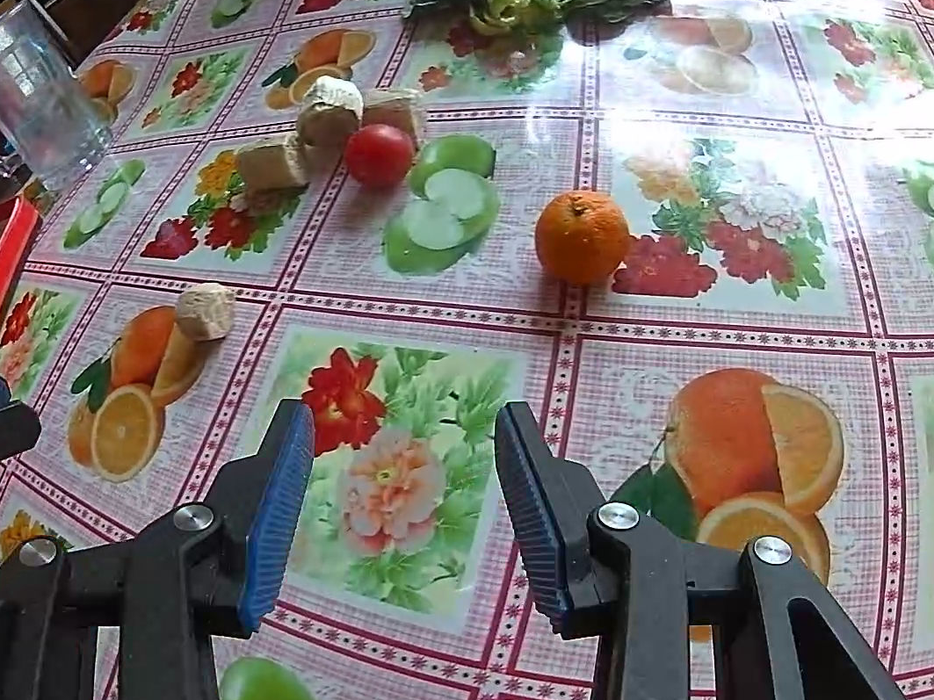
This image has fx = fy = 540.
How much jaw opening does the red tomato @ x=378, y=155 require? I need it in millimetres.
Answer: 33 mm
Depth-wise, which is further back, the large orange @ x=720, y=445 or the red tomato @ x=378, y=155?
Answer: The red tomato
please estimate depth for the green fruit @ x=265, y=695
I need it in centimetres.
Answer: 12.9 cm
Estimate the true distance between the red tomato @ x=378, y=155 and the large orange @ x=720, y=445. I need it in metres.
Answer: 0.185 m
